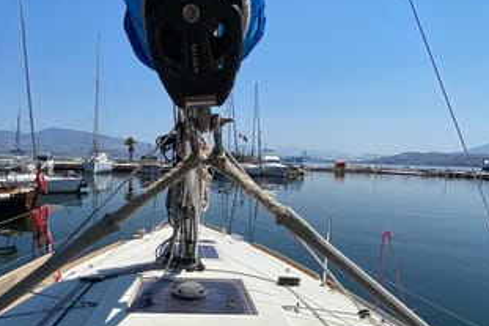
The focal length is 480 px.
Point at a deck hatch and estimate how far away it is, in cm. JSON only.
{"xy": [192, 296], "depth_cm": 248.0}
